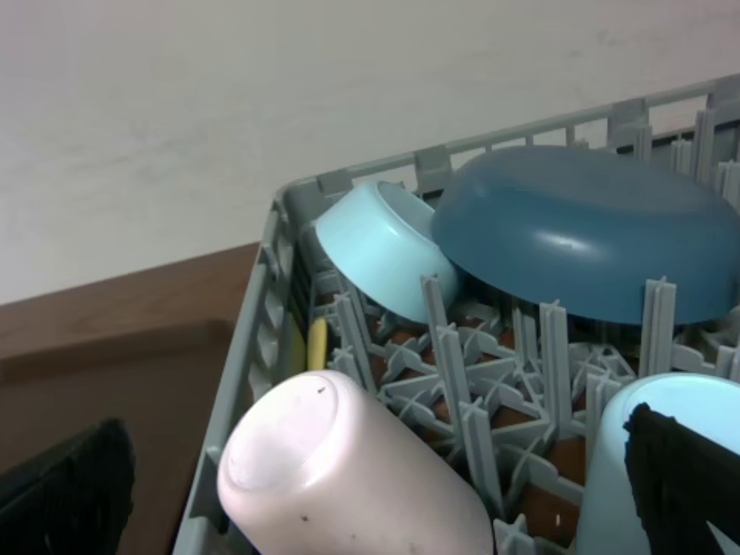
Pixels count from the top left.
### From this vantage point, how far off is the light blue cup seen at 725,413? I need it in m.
0.153 m

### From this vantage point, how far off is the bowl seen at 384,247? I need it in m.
0.323 m

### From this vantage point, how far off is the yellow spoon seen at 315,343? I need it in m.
0.374 m

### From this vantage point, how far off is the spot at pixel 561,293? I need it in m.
0.266 m

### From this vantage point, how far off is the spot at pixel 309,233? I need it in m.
0.489 m

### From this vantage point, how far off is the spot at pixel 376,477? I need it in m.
0.149 m

